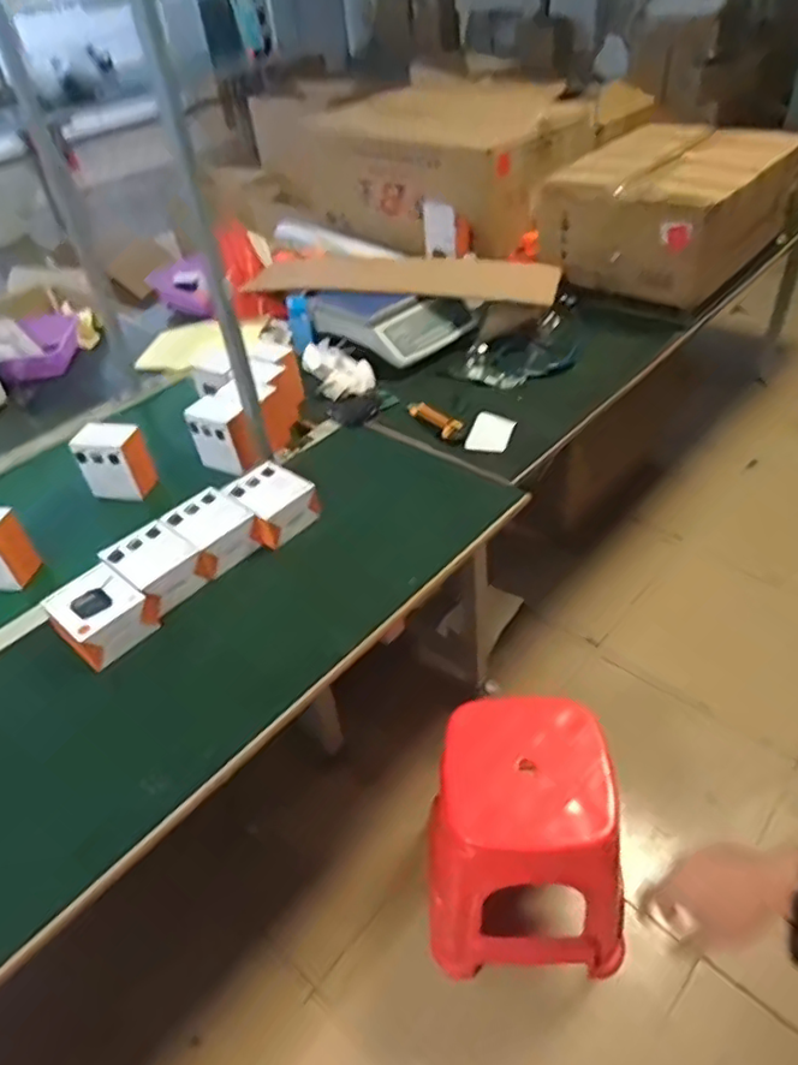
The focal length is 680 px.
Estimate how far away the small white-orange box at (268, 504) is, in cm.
105.3
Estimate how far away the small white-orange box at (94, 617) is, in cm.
91.6
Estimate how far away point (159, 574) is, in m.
0.944
